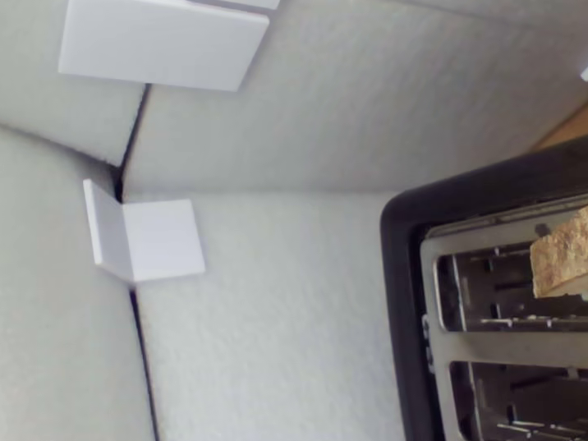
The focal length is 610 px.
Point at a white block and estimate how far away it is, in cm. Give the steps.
Position in the image: (145, 38)
Edge pixels: (65, 26), (254, 53)
Apparent size = √((254 - 65)² + (53 - 26)²) = 191 px
True size ≈ 12.6 cm
Distance = focal length × true size / apparent size = 610 × 12.6 / 191 = 40.2 cm
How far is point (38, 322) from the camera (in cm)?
39.8
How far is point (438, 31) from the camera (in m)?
0.494
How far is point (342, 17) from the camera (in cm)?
45.1
